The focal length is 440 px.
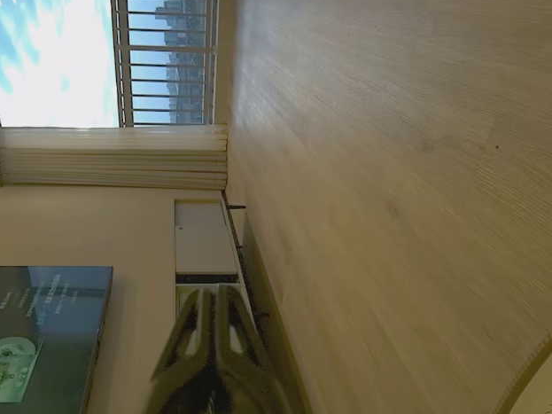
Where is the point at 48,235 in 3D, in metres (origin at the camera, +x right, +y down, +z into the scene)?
(-1.673, 0.209, 3.031)

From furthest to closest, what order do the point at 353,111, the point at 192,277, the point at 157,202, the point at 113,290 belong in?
the point at 157,202
the point at 113,290
the point at 192,277
the point at 353,111

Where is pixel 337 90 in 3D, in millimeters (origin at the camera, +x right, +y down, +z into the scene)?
(182, -353, 1409)

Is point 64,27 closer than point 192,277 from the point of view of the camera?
No

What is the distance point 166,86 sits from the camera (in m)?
4.084

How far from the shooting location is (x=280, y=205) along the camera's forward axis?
2.124 m

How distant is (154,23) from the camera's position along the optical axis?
3928 mm

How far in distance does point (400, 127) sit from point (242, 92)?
2329 millimetres

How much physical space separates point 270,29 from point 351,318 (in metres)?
1.626

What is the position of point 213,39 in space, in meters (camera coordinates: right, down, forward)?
(-0.559, -1.470, 3.900)

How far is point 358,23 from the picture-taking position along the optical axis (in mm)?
1249

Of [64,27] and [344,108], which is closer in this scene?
[344,108]

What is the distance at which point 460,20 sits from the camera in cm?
82.3

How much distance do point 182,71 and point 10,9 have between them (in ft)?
5.513

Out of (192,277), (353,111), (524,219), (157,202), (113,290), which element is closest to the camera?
(524,219)

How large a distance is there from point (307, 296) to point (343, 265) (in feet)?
1.284

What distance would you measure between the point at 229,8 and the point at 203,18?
0.366 m

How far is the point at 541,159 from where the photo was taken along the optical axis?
0.653 metres

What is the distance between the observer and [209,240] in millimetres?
2440

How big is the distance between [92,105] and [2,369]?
2.905 m

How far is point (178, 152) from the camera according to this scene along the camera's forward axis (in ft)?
12.445

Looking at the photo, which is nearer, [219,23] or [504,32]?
[504,32]

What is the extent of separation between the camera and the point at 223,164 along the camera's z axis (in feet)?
12.717
